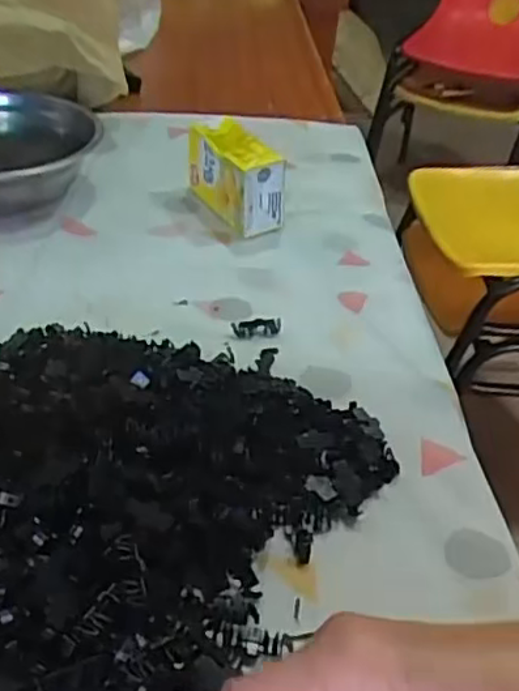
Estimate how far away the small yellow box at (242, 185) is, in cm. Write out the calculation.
Opposite edges: (236, 120), (236, 234)
Real size ≈ 10.1 cm
Size in the image = 234 - 120 = 114 px
Focal length ≈ 750 px
Depth = focal length × real size / size in the image = 750 × 10.1 / 114 = 66.4 cm
